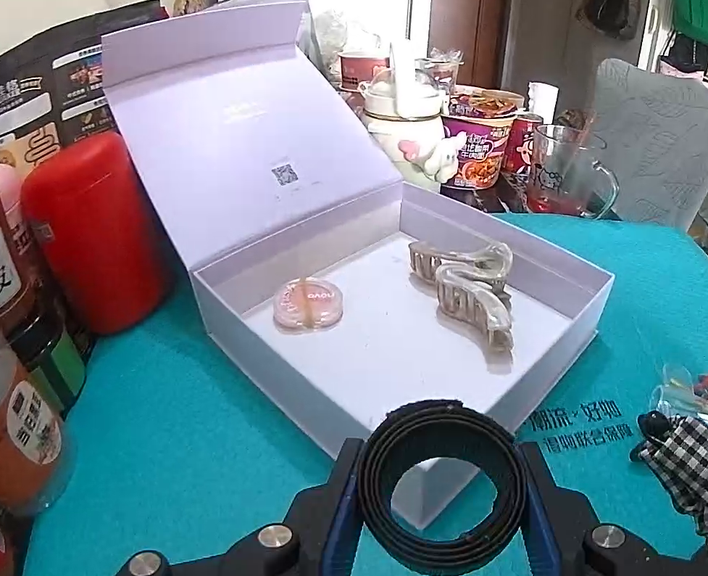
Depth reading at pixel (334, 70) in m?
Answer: 0.712
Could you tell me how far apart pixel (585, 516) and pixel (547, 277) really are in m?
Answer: 0.289
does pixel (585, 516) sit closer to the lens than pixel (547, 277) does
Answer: yes
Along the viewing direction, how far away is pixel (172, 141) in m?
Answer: 0.344
